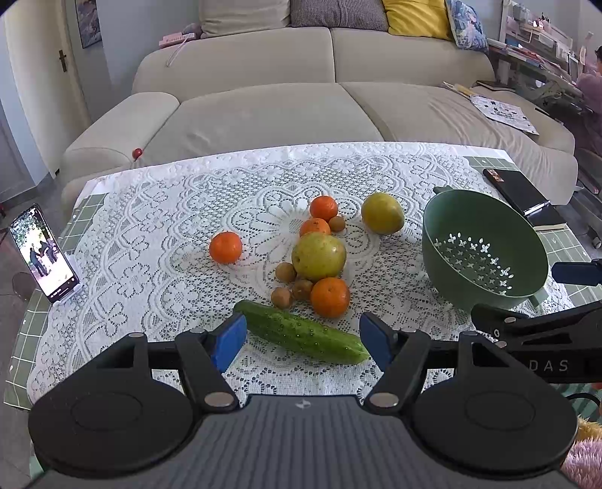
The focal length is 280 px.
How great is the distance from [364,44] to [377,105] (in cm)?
51.6

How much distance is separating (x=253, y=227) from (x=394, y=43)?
4.154 feet

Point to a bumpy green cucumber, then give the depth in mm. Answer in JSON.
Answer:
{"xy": [301, 332], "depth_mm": 282}

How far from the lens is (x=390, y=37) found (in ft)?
3.382

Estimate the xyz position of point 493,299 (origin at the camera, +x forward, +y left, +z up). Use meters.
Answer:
(0.251, -0.207, -0.052)

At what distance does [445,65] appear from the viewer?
109.1 centimetres

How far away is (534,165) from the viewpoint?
75.0 centimetres

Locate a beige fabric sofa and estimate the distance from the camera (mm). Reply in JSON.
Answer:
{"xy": [263, 109], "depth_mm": 823}

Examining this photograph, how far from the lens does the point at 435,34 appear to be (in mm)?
1024

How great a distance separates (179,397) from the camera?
0.058 meters

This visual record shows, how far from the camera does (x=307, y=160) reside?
58.6cm

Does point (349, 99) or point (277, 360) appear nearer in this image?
point (277, 360)

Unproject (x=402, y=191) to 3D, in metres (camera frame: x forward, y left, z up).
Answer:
(0.504, -0.191, 0.115)

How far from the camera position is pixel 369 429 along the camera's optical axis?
0.051 m

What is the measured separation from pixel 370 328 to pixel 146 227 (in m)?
0.472

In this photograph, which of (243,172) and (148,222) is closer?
(148,222)

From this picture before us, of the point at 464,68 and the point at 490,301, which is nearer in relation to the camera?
the point at 490,301

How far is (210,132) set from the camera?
2.362 feet

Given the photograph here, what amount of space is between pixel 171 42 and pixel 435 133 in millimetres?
1277
